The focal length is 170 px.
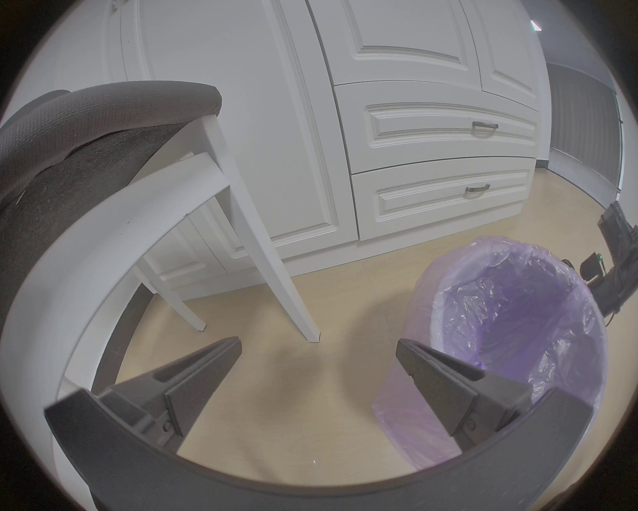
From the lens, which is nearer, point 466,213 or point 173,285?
point 466,213

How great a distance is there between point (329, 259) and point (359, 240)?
0.355ft

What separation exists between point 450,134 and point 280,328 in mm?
642

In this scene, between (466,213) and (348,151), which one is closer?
(348,151)

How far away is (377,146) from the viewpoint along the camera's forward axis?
317 mm

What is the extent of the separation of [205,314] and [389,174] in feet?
2.244

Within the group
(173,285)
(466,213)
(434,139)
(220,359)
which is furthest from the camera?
(173,285)

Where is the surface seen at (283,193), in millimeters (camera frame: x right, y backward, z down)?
(-79, -364, -138)

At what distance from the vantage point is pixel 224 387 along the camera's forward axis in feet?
1.017

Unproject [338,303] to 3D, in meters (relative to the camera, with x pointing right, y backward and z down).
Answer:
(0.050, -0.433, 0.123)

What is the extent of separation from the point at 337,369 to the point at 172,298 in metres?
0.447

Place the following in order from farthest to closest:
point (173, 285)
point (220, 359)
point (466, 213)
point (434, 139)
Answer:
point (173, 285) > point (466, 213) > point (434, 139) > point (220, 359)

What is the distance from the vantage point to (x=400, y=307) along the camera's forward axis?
0.377 metres

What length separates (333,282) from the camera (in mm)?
491

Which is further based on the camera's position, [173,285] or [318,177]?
[173,285]

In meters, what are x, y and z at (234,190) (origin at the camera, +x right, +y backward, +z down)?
(-0.084, -0.154, -0.064)

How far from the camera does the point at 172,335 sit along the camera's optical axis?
452 millimetres

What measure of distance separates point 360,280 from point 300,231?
0.213 m

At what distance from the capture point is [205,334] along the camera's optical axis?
438 millimetres

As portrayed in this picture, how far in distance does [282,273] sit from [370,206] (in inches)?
11.15

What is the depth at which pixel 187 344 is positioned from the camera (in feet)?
1.370

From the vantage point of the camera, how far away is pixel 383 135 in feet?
0.993

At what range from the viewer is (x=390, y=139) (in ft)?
1.010
